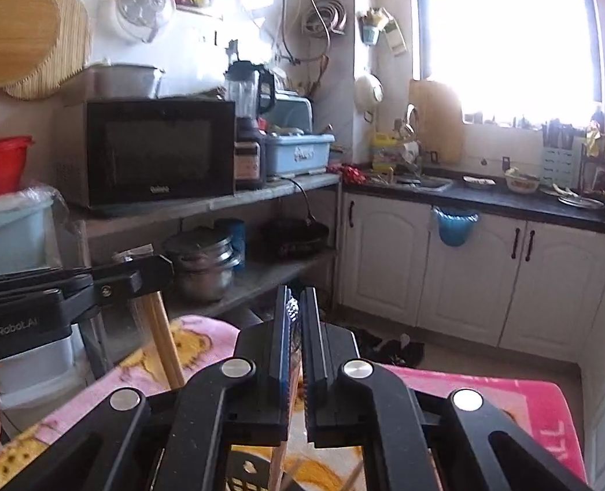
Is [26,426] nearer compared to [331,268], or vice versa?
[26,426]

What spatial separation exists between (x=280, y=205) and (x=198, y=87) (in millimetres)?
766

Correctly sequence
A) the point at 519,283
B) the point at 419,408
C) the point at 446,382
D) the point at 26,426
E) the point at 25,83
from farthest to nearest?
1. the point at 519,283
2. the point at 25,83
3. the point at 26,426
4. the point at 446,382
5. the point at 419,408

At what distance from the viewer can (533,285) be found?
121.7 centimetres

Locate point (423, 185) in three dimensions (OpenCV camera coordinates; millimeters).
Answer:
(553, -269, 1544)

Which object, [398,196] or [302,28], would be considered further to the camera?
[302,28]

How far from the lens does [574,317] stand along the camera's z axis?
3.706ft

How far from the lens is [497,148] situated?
1647 mm

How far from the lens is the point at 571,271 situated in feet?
3.626

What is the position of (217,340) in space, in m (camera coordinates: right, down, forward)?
(-0.171, 0.197, 0.695)

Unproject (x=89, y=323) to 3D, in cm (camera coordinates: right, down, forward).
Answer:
(-58.8, 23.2, 84.5)

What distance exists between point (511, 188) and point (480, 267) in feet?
1.542

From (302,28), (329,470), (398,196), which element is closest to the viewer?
(329,470)

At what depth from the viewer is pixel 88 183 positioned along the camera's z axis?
2.343 ft

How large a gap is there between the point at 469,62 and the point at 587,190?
973mm

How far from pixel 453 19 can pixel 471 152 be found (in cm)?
81.9

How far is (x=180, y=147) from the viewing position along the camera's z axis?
815mm

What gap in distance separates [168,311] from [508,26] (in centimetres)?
218.2

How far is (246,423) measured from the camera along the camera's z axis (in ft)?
0.227

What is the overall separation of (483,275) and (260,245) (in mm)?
990

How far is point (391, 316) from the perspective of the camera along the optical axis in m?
1.662

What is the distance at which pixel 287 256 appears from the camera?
154.1 cm

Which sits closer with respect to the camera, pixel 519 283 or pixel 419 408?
pixel 419 408
